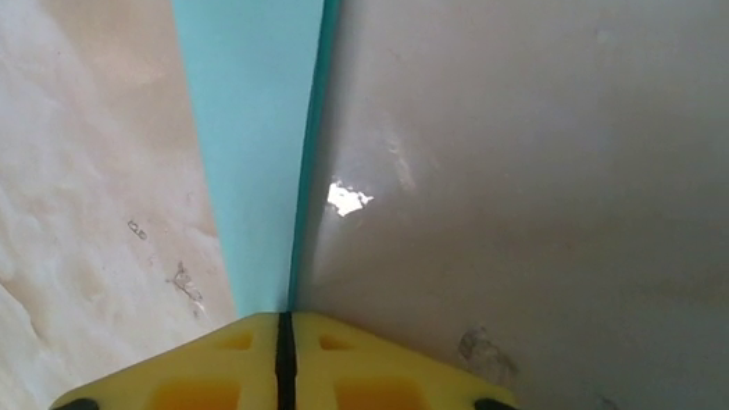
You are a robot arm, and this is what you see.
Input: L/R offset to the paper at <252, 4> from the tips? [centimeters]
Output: Left by 0.6 centimetres
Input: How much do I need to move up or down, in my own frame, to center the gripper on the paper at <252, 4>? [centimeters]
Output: Up by 5.3 centimetres
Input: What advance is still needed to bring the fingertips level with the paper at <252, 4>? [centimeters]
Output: 1.9 centimetres
